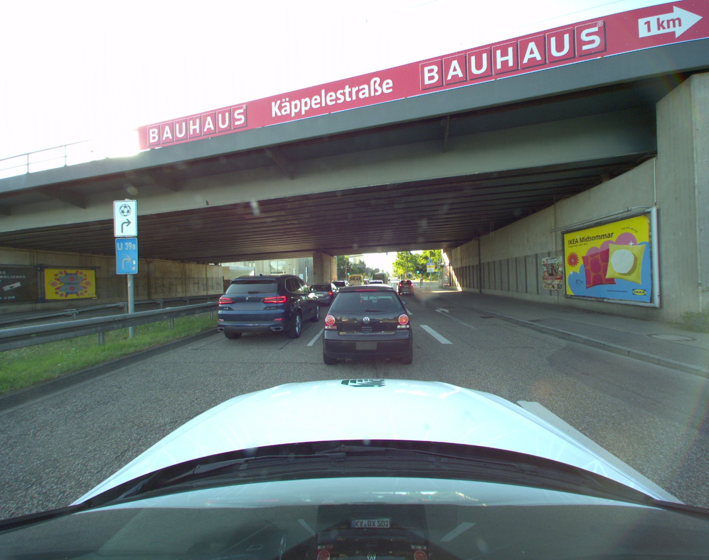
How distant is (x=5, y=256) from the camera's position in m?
18.9

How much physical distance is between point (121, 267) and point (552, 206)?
119 ft

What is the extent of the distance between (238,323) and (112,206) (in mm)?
4243

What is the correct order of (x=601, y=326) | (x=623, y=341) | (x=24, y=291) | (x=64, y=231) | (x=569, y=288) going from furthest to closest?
1. (x=24, y=291)
2. (x=64, y=231)
3. (x=569, y=288)
4. (x=601, y=326)
5. (x=623, y=341)

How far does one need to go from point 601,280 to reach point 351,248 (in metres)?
23.3

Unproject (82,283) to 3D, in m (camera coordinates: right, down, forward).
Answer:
(-24.56, 0.45, 23.50)

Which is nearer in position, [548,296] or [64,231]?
[548,296]

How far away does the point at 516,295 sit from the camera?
15.6 meters

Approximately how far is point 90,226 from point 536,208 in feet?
81.5

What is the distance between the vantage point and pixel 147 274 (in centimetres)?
3002

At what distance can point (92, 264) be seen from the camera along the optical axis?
80.3ft

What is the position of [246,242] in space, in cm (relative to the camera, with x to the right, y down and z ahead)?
(-948, -300, 2226)

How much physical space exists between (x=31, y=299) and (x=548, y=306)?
34.2 metres

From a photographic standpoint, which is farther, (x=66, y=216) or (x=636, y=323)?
(x=66, y=216)

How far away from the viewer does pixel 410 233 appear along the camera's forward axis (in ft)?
69.8

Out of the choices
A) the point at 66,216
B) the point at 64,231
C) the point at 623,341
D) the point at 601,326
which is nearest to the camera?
the point at 623,341

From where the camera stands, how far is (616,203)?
8627 mm

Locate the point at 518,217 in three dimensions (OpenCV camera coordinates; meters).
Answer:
(9.81, -3.73, 16.37)

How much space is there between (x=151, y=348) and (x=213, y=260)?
36837 millimetres

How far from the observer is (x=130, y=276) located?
28021mm

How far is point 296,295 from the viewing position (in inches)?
290

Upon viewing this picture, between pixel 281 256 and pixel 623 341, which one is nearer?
pixel 623 341

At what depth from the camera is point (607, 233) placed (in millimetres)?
8894
